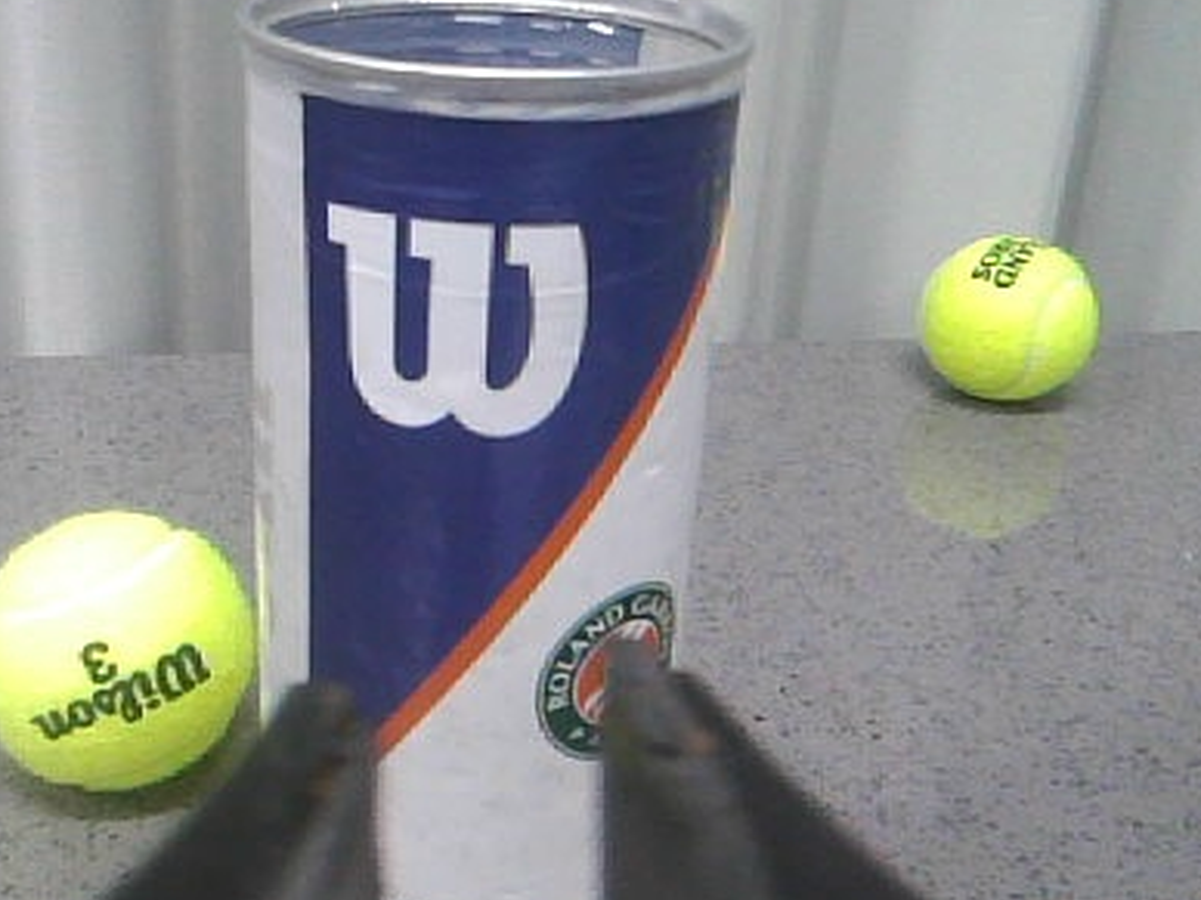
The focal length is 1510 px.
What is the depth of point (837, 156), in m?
0.68
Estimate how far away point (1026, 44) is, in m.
0.65
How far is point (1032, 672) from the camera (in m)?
0.45
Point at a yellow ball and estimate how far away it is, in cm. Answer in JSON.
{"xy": [112, 632], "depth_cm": 35.4}
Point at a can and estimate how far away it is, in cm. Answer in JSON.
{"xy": [490, 156], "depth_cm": 19.3}
